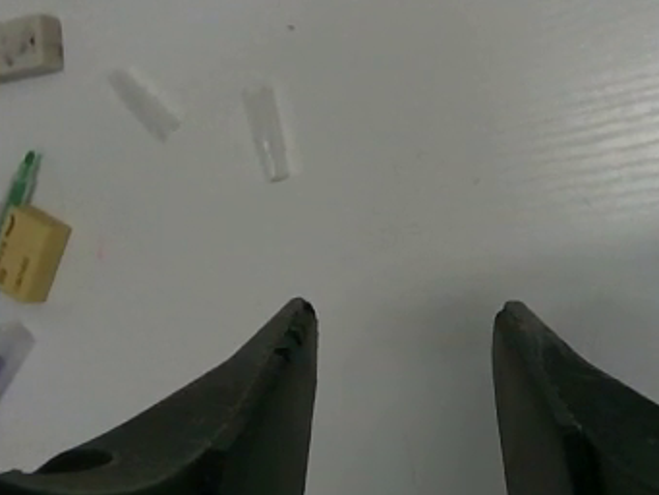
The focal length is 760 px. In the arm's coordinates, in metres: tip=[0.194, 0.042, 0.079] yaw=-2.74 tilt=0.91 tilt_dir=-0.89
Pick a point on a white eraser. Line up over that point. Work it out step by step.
White eraser: pixel (14, 49)
Going straight down, the gripper lands at: (508, 278)
Offset right in the image ≈ -0.187 m
Offset up in the image ≈ 0.085 m
Image right, in the arm's axes = (cos(yaw), sin(yaw)) = (cos(-2.74), sin(-2.74)) = (-0.920, -0.391)
Image up, in the arm's axes = (-sin(yaw), cos(yaw)) = (0.391, -0.920)
Move = offset right · image right + offset up · image up = -0.187 · (-0.920, -0.391) + 0.085 · (0.391, -0.920) = (0.205, -0.005) m
Target = tip + move = (0.194, 0.042) + (0.205, -0.005) = (0.399, 0.037) m
Distance to move = √(0.205² + (-0.005)²) = 0.205 m
Lined up before moving (within 0.02 m)? 0.205 ≥ 0.02, so no
